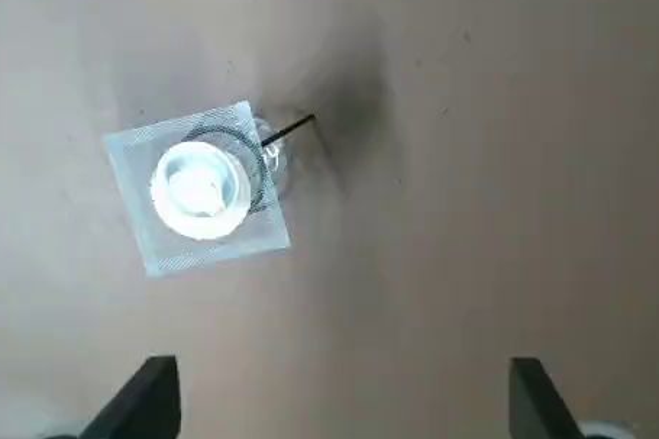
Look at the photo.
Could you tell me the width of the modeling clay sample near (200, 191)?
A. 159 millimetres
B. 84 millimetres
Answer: B.
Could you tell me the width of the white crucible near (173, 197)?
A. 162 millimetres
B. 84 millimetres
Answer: B.
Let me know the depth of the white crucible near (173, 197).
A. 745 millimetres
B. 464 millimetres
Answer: B.
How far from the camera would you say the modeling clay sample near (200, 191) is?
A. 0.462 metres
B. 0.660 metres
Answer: A.
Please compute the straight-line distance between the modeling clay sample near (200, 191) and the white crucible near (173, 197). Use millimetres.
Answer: 24 millimetres.
